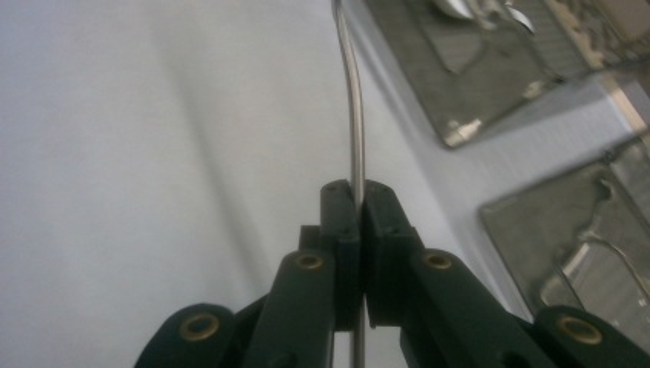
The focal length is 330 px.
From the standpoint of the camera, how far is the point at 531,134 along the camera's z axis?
262 millimetres

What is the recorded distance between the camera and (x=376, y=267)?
0.247 ft

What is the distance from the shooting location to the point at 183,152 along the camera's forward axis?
15.2 centimetres

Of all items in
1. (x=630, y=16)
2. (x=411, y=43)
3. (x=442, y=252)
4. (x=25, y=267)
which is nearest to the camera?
(x=442, y=252)

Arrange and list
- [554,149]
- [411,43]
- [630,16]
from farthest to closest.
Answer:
[630,16]
[554,149]
[411,43]

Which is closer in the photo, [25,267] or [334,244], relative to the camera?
[334,244]

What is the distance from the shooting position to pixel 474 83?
183mm

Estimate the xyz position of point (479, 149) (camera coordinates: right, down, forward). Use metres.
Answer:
(0.107, -0.024, 0.231)

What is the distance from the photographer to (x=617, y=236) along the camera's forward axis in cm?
25.4

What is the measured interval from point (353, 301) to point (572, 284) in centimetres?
21.3

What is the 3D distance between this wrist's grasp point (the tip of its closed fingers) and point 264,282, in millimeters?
60

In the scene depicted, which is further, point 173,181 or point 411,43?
point 411,43

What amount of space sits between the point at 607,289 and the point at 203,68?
11.64 inches

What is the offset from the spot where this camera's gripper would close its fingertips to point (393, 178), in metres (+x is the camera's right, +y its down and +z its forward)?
(0.031, -0.010, 0.081)

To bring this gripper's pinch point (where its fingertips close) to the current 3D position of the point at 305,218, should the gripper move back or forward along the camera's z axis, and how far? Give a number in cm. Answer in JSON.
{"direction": "forward", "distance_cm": 5.1}

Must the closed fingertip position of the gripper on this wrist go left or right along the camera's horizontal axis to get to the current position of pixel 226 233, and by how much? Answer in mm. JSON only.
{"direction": "left", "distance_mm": 52}

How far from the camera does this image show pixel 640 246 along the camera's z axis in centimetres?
26.1

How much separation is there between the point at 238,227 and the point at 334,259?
3.51 inches

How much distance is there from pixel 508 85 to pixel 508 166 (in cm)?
8.6

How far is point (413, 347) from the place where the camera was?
0.230ft

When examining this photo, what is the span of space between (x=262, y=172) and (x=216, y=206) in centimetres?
2.8

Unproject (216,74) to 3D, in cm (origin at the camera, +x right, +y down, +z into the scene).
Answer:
(-5.6, -5.7, 17.4)

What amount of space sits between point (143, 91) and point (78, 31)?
0.133 feet

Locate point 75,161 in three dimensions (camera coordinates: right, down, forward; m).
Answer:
(-0.101, -0.009, 0.134)

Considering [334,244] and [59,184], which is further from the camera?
[59,184]

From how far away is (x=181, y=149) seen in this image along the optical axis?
152mm

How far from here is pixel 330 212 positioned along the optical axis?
0.281ft
